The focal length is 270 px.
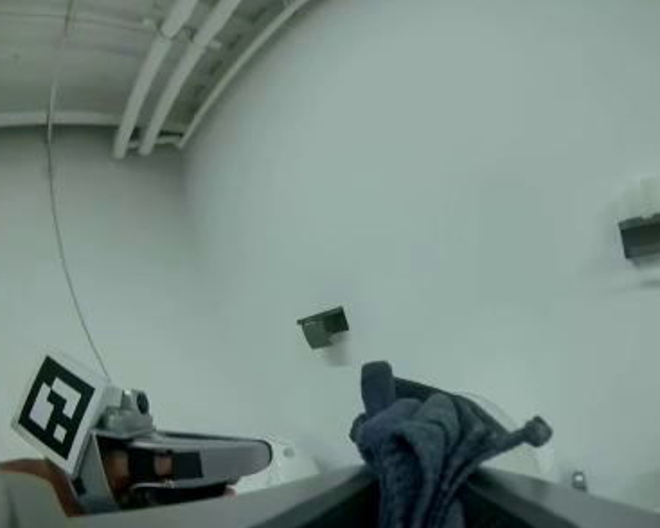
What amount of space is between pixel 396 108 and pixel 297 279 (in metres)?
0.78

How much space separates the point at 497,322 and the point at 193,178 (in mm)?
2088

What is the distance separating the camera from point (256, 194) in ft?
4.75

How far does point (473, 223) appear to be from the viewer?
73.0 centimetres

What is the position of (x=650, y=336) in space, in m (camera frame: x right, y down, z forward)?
(0.802, 0.135, 0.367)

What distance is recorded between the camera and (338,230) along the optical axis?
1079 millimetres

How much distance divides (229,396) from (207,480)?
1821 mm

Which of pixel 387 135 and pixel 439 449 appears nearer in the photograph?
pixel 439 449

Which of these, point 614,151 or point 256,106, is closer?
point 614,151

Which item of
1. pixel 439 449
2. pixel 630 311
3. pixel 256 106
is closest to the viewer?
pixel 439 449

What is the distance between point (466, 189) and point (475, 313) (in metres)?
0.38

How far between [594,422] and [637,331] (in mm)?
310

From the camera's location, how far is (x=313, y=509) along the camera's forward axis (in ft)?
0.19

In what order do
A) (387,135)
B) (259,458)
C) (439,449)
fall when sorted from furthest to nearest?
(387,135)
(259,458)
(439,449)

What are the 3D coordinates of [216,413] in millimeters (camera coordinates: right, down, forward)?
(-789, 917, 1617)

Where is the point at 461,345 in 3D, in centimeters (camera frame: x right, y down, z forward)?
(40.6, 24.9, 75.2)

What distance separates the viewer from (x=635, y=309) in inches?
15.93

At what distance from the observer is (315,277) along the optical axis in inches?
46.30

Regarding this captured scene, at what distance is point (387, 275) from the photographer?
3.075ft

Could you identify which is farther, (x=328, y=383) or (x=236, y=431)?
(x=236, y=431)

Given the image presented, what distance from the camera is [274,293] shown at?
138.0 centimetres

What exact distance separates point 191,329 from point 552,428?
2.01 m

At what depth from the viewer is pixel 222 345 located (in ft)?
6.01
